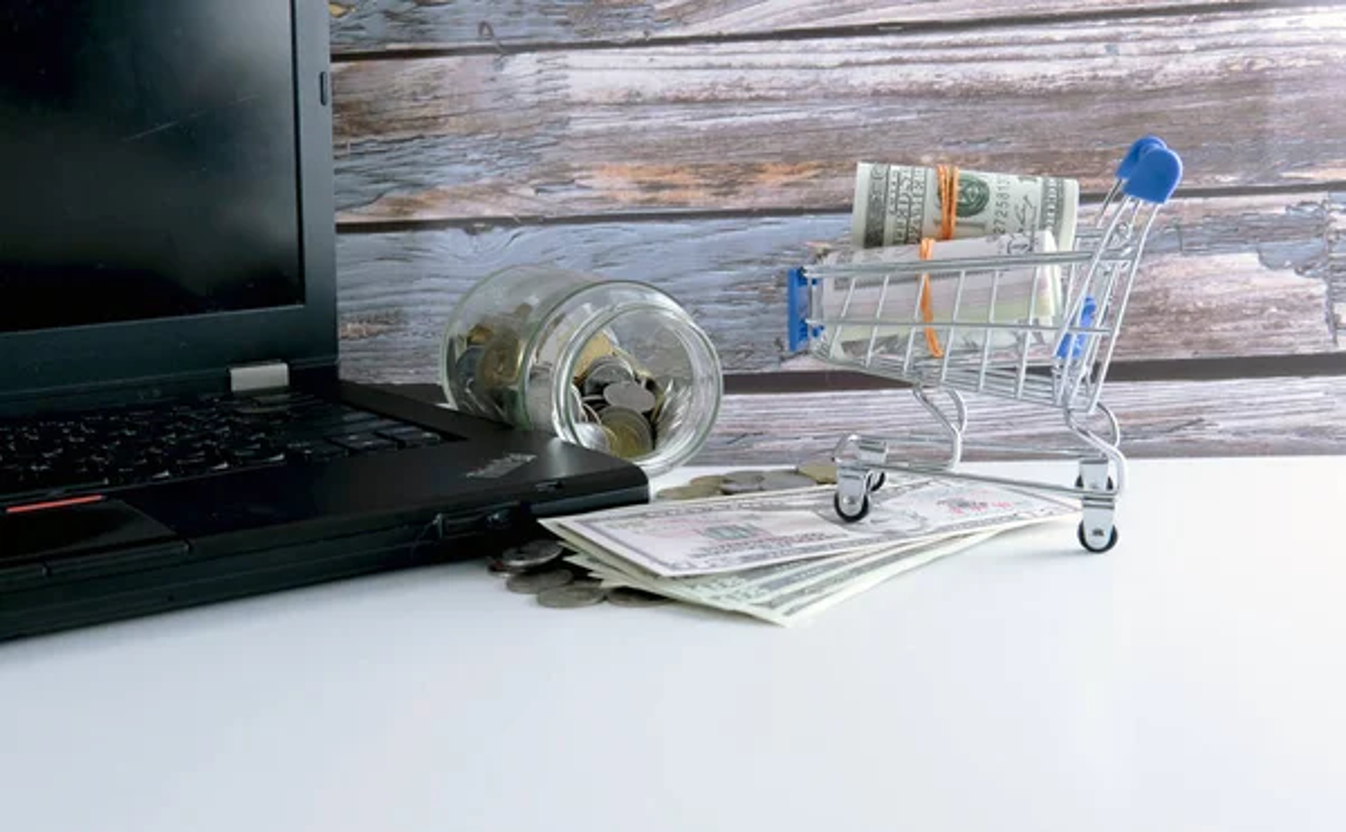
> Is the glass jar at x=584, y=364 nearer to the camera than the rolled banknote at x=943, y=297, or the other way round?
the rolled banknote
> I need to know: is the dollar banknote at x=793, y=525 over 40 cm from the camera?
yes
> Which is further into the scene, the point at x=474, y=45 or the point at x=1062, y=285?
the point at x=474, y=45
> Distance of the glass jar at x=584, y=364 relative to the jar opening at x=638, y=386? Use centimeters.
around 2.0 cm
